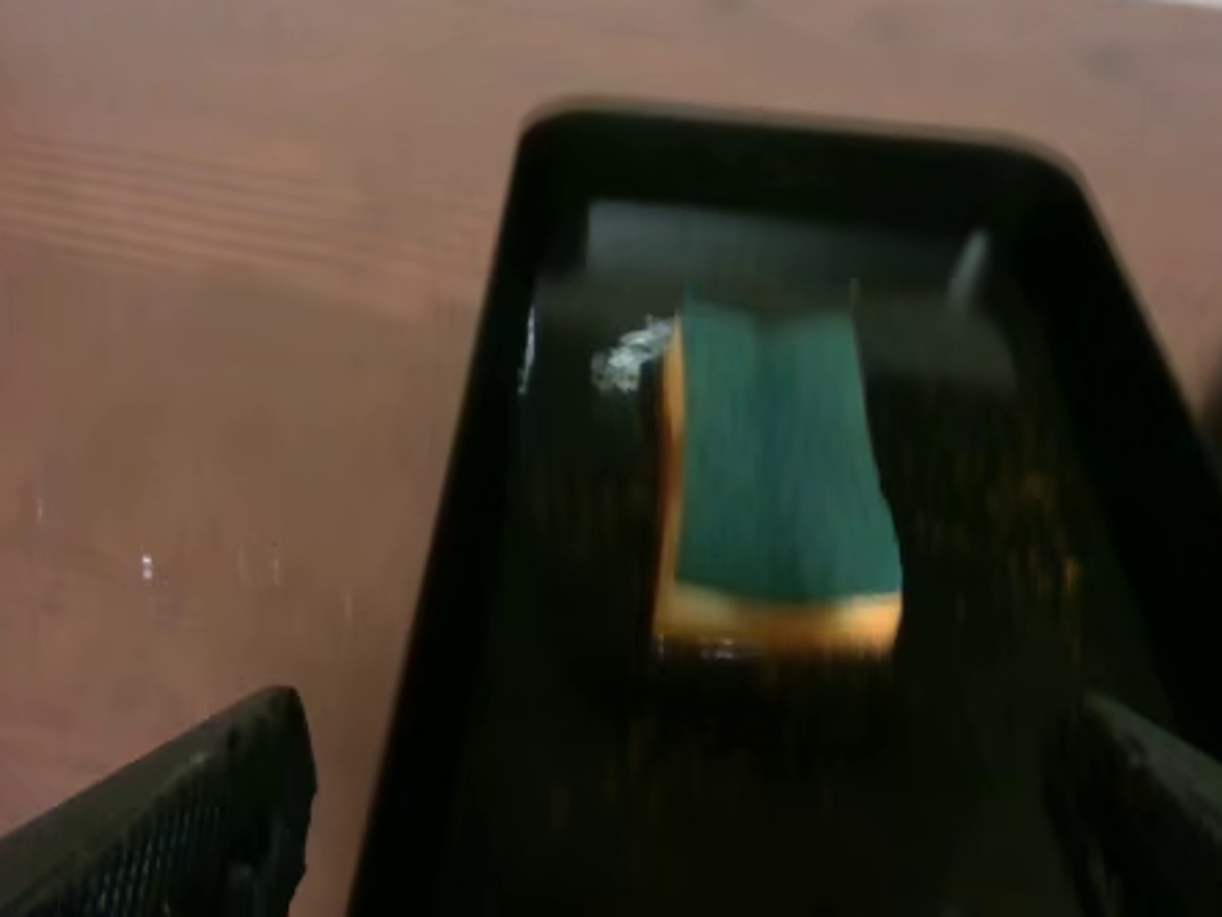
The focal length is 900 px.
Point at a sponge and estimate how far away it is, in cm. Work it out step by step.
Position in the image: (774, 480)
Edge pixels: (661, 475), (879, 475)
Span in pixels = 879 − 661 = 218 px
Real span ≈ 5.3 cm
Distance from the camera = focal length × real span / span in pixels = 900 × 5.3 / 218 = 21.9 cm
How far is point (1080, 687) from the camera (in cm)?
21.9
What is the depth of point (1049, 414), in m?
0.278
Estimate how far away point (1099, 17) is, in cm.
47.8
